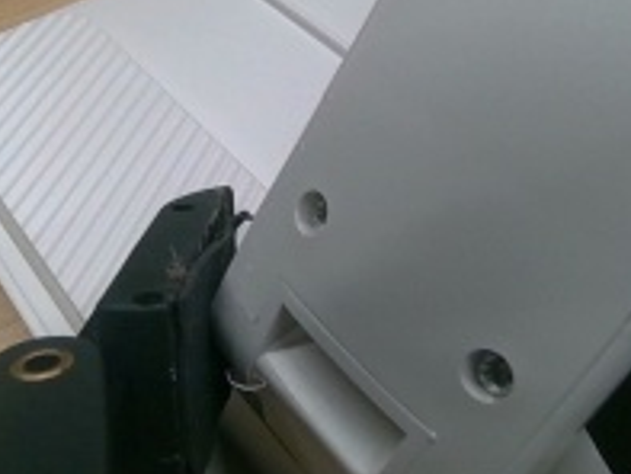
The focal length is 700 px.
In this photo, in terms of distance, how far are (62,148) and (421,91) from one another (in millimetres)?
99

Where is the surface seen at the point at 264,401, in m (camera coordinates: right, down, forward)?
(-0.006, 0.020, 0.085)

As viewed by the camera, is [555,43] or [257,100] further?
[257,100]

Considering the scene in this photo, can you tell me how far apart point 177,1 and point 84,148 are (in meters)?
0.051

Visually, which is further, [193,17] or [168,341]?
[193,17]

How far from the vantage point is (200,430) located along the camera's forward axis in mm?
82

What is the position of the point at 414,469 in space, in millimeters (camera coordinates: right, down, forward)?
(10, 23, 70)

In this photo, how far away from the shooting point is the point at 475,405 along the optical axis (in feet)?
0.214

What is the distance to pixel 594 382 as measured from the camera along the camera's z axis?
0.059 meters

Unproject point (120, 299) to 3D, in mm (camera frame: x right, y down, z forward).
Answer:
(-21, 7, 76)

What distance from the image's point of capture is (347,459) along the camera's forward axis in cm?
7.4

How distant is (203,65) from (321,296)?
0.096 meters

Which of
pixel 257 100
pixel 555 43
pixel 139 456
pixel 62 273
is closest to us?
pixel 555 43

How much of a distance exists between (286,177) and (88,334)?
2.7cm

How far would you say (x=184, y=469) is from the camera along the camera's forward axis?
0.256 feet

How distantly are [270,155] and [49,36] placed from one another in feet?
0.227

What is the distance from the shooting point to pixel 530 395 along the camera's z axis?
62 mm

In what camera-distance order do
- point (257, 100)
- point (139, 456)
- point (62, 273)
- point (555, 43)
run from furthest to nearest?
1. point (257, 100)
2. point (62, 273)
3. point (139, 456)
4. point (555, 43)

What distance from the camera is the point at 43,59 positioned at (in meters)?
0.158

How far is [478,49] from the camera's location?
0.199 feet

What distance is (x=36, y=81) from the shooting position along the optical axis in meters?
0.154

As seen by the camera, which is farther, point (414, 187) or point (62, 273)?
point (62, 273)
